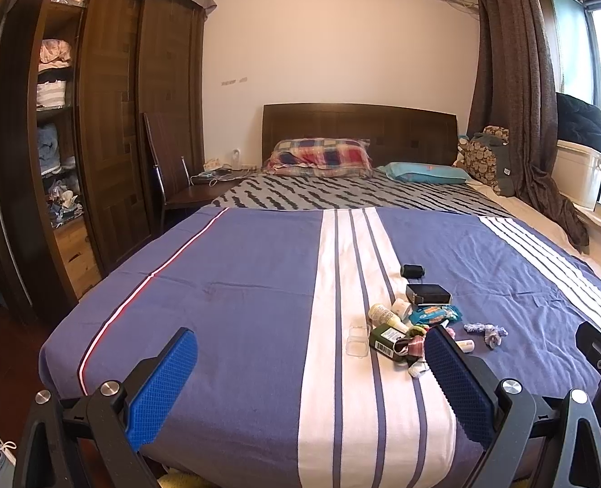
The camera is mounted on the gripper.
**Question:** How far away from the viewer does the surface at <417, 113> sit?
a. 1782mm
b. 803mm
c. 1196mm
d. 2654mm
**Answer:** a. 1782mm

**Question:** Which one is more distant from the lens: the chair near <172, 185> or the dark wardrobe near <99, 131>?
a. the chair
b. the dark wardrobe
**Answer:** a. the chair

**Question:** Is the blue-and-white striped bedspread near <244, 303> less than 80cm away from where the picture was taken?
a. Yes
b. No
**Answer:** a. Yes

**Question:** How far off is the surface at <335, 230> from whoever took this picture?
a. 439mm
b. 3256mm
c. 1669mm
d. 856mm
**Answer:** d. 856mm

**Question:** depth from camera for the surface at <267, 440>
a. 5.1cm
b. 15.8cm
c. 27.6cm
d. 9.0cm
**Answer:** c. 27.6cm

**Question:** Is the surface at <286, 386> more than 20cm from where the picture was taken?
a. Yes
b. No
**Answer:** a. Yes

